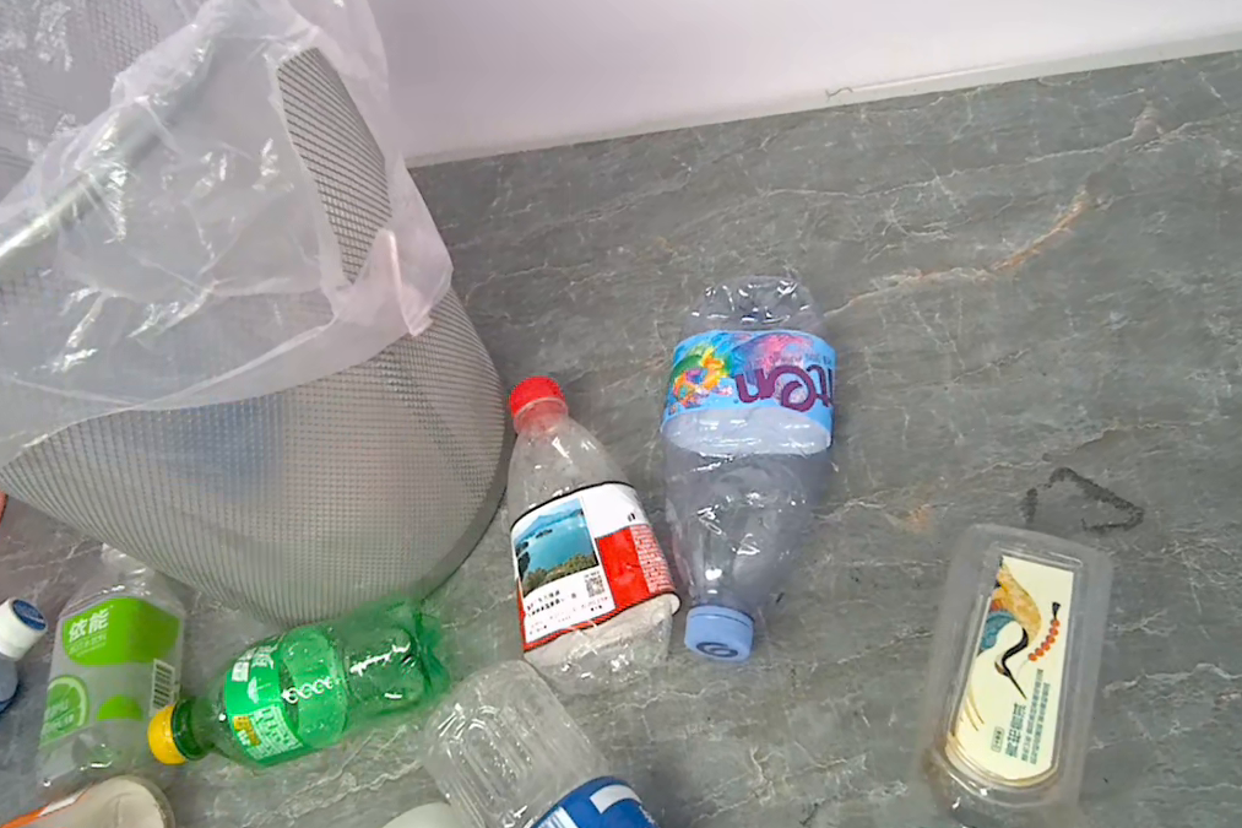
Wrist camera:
[request] I'd like the real length of the green bottle, please. (in mm) Number only.
[reply] 165
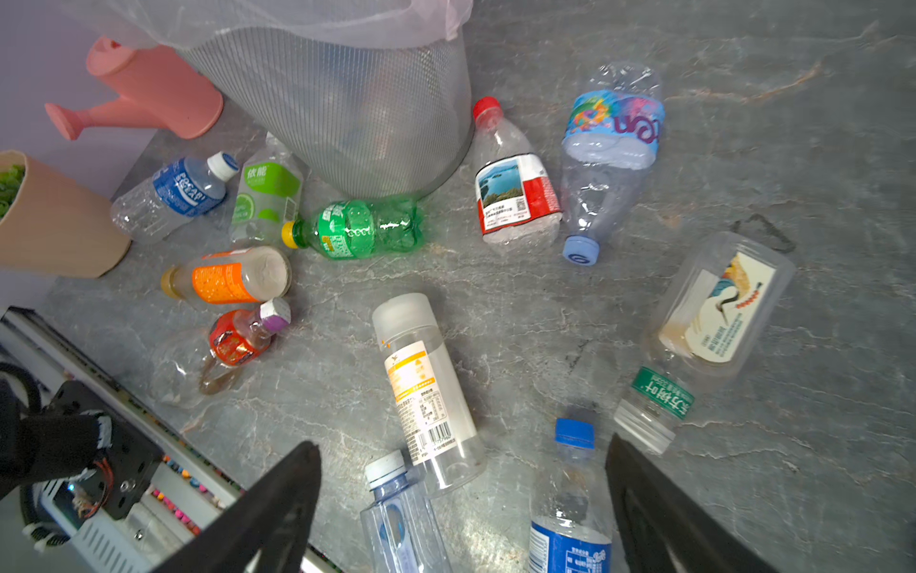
[request] I'd like the real length of the blue-capped bottle seen at <186, 187>, please. (in mm) Number only.
[reply] 168
